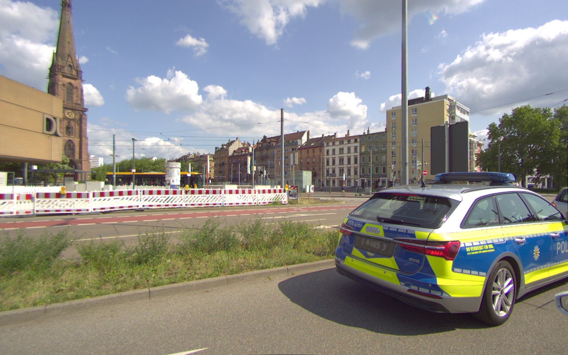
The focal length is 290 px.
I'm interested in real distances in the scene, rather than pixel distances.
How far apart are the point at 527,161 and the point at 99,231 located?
85707 millimetres

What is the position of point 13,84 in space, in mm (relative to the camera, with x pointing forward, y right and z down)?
(18531, -17368, -5826)

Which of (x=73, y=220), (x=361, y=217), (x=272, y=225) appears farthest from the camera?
(x=73, y=220)

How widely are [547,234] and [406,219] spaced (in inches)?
86.9

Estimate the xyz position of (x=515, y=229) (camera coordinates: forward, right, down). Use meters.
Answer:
(3.41, 2.69, 0.56)

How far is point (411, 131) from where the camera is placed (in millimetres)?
79765

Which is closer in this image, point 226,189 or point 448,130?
point 448,130

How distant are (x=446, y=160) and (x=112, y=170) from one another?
36367 millimetres

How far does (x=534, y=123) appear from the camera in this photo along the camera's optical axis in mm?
65341

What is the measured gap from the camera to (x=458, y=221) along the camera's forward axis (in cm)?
300

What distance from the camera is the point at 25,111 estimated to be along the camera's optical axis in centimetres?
1945

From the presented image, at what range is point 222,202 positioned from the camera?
1705 cm

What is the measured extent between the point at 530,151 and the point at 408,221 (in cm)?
8827

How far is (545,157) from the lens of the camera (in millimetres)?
65605

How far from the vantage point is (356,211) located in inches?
150

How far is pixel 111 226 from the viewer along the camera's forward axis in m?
9.45

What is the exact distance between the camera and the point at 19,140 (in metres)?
19.0

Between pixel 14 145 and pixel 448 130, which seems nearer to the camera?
pixel 448 130

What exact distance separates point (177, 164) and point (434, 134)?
17.2 metres

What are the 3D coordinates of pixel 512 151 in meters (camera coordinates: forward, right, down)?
(69.34, 53.97, -6.32)

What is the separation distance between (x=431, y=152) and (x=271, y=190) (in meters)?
10.6

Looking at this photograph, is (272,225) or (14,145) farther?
(14,145)

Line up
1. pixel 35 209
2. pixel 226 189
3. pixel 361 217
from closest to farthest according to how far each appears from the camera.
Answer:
pixel 361 217 → pixel 35 209 → pixel 226 189
